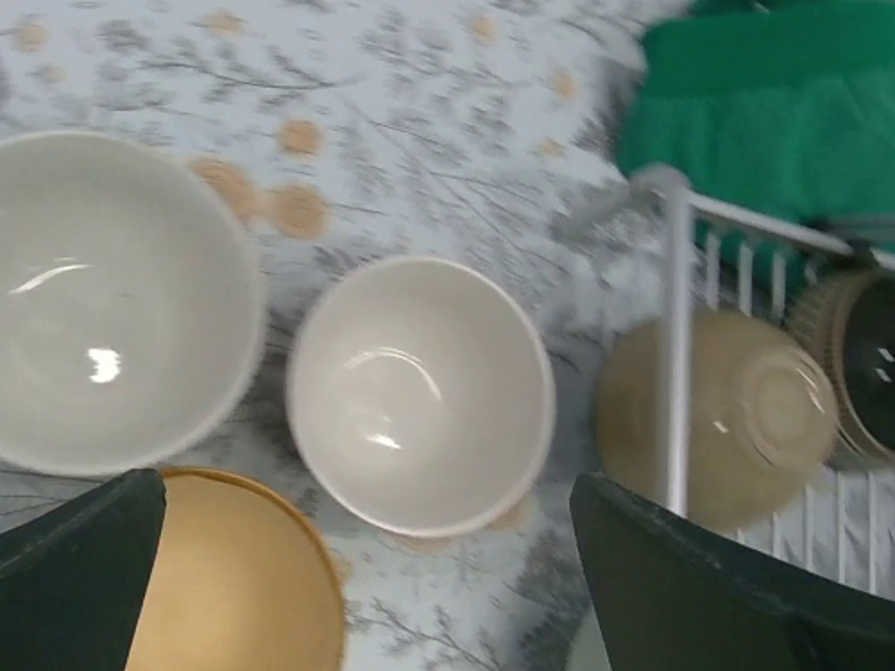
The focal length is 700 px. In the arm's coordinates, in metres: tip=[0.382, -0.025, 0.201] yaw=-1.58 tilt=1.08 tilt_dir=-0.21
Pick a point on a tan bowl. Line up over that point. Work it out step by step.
Tan bowl: pixel (237, 646)
Spot straight below the gripper: (259, 503)
Error right in the picture ≈ 0.001 m
Error up in the picture ≈ -0.057 m
Picture right, in the arm's axes = (cos(yaw), sin(yaw)) = (cos(-1.58), sin(-1.58)) = (-0.009, -1.000)
Picture up, in the arm's axes = (-sin(yaw), cos(yaw)) = (1.000, -0.009)
Move = error right × picture right + error up × picture up = 0.001 × (-0.009, -1.000) + (-0.057) × (1.000, -0.009) = (-0.057, 0.000) m
Goal = tip + move = (0.382, -0.025) + (-0.057, 0.000) = (0.325, -0.025) m
Distance to move = √((-0.057)² + 0.000²) = 0.057 m
Lined up before moving (within 0.02 m)? 0.057 ≥ 0.02, so no
